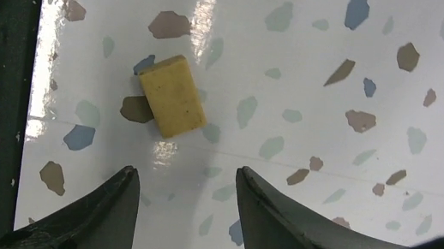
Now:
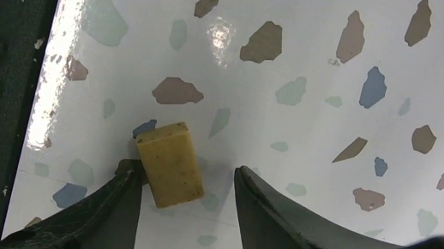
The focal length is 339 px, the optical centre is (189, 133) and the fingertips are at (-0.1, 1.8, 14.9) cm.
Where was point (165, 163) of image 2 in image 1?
[167, 93]
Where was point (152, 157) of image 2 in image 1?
[154, 87]
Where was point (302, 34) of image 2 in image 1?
out of view
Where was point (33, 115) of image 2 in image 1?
[38, 59]
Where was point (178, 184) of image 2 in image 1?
[181, 113]
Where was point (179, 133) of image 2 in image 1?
[178, 63]
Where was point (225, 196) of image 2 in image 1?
[225, 125]
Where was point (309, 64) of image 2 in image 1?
out of view
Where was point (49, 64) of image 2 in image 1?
[47, 6]
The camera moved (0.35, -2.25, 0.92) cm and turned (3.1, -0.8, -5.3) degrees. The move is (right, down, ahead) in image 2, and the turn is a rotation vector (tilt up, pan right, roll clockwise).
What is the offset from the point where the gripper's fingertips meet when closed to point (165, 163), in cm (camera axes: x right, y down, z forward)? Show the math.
Same point in image 1: (167, 93)
Lens distortion: small
Without the rotation = (167, 93) rotated by (-3.1, 0.8, 5.3) degrees = (175, 110)
Parallax in y = 110 − 163 = -53 px
Pixels from centre = 110 − 133 = -23 px
Depth = (focal length × move down − pixels from centre × move ahead) / parallax = (339 × (-2.25) − (-23) × 0.92) / (-53) = (-762.75 − (-21.16)) / (-53) = -741.59 / (-53) = 14.0 cm
Right of the camera = (x − centre x) × depth / focal length = (165 − 189) × 14.0 / 339 = -1.0 cm
Down from the camera = (y − centre y) × depth / focal length = (163 − 133) × 14.0 / 339 = 1.2 cm
From the fingertips = (right, down, depth) − fingertips = (-1.0, 1.2, 14.0) − (-0.1, 1.8, 14.9) = (-0.9, -0.6, -0.9) cm
Between the fingers? maybe
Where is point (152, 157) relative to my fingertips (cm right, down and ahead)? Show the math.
Same point in image 1: (154, 87)
Lens distortion: small
Without the rotation = (154, 87) rotated by (-3.1, 0.8, 5.3) degrees = (162, 103)
Parallax in y = 103 − 157 = -54 px
Pixels from centre = 103 − 133 = -30 px
Depth = (focal length × move down − pixels from centre × move ahead) / parallax = (339 × (-2.25) − (-30) × 0.92) / (-54) = (-762.75 − (-27.6)) / (-54) = -735.15 / (-54) = 13.6 cm
Right of the camera = (x − centre x) × depth / focal length = (152 − 189) × 13.6 / 339 = -1.5 cm
Down from the camera = (y − centre y) × depth / focal length = (157 − 133) × 13.6 / 339 = 1.0 cm
From the fingertips = (right, down, depth) − fingertips = (-1.5, 1.0, 13.6) − (-0.1, 1.8, 14.9) = (-1.4, -0.8, -1.3) cm
Between the fingers? maybe
